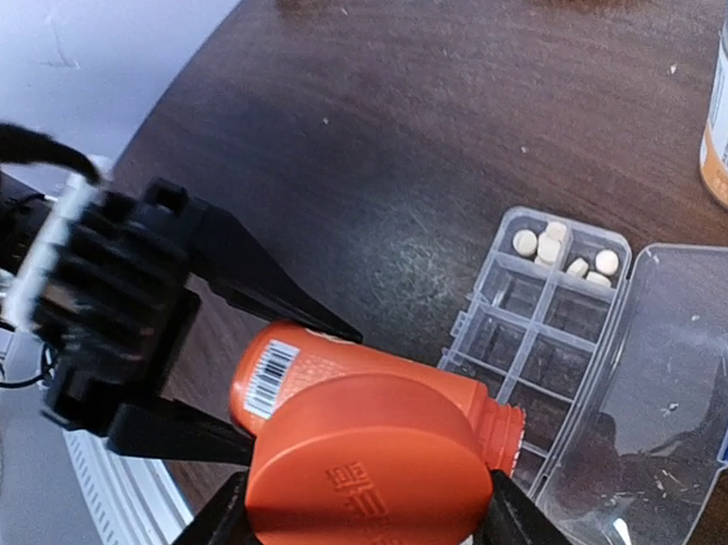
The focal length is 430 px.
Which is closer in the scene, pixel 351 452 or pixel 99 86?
pixel 351 452

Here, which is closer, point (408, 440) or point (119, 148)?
point (408, 440)

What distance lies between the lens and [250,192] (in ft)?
1.099

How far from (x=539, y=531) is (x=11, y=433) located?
718mm

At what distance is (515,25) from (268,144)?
8.69 inches

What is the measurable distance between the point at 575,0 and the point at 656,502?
316 millimetres

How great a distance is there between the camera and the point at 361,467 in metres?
0.073

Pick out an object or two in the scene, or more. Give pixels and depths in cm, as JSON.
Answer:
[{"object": "cap", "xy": [369, 481], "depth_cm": 7.4}]

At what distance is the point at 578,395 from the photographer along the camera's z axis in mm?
170

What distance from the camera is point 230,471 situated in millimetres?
249

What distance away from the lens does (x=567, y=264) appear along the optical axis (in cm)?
19.3

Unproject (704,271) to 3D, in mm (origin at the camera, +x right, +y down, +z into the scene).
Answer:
(159, 1, 156)

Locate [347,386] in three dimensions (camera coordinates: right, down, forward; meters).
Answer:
(-0.003, 0.022, 0.082)

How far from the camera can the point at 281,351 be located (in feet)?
0.491

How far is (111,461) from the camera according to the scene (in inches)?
12.28

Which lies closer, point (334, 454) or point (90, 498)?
point (334, 454)

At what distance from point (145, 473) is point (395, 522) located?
297 millimetres

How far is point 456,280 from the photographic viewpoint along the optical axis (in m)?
0.221
